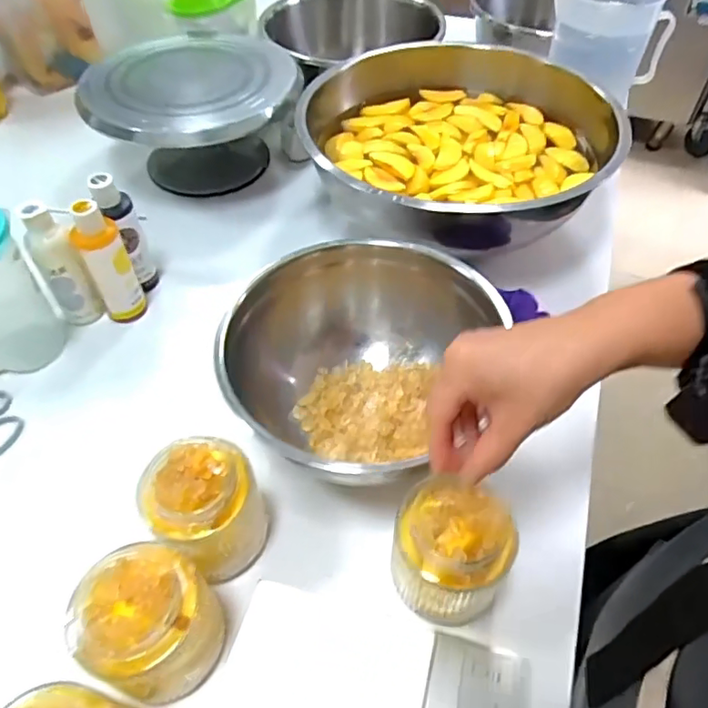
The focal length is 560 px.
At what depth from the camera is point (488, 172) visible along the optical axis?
69.3 cm

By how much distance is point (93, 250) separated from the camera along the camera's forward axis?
1.950 ft

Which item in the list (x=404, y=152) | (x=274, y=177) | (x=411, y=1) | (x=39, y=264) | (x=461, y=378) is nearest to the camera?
(x=461, y=378)

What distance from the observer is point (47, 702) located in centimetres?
33.2

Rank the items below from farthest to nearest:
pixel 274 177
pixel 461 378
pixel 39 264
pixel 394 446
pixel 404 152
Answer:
pixel 274 177 > pixel 404 152 > pixel 39 264 > pixel 394 446 > pixel 461 378

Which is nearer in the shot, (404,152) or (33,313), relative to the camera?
(33,313)

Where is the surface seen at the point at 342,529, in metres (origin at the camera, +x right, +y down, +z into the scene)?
(-0.010, 0.158, 0.508)

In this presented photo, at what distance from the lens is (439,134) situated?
2.481ft

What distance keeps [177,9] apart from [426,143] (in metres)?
0.51

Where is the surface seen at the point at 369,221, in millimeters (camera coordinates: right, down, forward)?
(19, -155, 660)

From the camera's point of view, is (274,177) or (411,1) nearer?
(274,177)

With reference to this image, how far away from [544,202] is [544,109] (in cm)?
30.4

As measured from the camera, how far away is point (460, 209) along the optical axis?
0.56 meters

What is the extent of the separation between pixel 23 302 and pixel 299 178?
406 mm

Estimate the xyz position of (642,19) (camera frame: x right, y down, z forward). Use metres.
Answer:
(0.399, -0.462, 0.780)

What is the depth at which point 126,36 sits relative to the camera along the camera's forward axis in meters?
0.95

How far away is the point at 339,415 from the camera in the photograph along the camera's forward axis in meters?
0.58

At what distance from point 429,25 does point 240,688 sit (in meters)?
1.06

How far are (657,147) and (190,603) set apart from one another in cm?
272.4

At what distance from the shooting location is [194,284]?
73.2 centimetres

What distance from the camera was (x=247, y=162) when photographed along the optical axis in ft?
2.97

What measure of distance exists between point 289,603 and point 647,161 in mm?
2457

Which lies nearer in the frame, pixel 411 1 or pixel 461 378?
pixel 461 378
